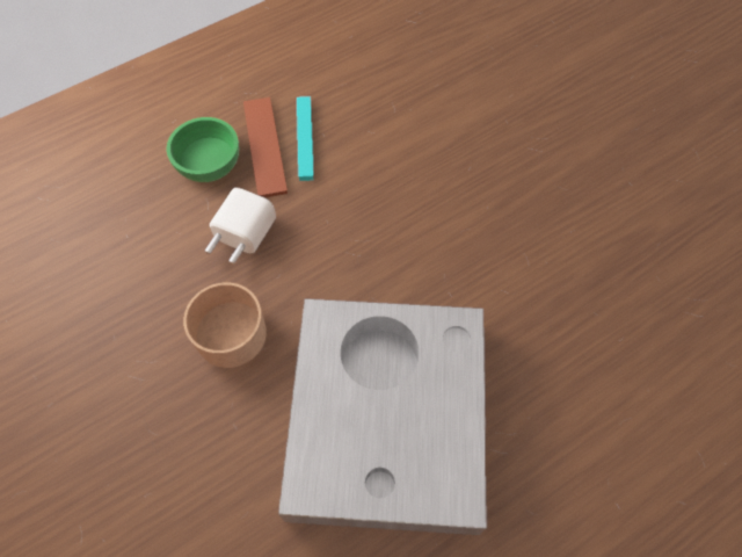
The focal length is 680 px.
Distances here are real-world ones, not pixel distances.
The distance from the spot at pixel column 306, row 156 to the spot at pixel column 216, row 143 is 0.072 m.
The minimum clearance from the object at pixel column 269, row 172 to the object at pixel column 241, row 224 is 0.010 m.
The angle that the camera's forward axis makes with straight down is 27 deg.
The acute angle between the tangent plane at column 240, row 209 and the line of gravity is 90 deg.
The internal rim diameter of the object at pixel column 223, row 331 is 0.045 m.
